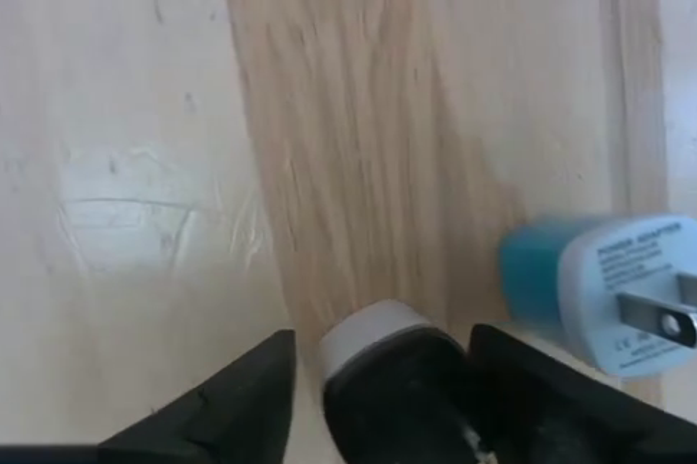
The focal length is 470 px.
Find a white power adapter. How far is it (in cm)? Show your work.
Pixel: (615, 288)
Edges: (633, 217), (640, 375)
Size in pixels = √((640 − 633)² + (375 − 217)²) = 158 px
True size ≈ 3.3 cm
Distance from the camera = focal length × true size ÷ size in pixels = 470 × 3.3 ÷ 158 = 9.8 cm
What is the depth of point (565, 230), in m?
0.103
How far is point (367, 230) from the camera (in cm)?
12.0
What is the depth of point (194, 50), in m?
0.109
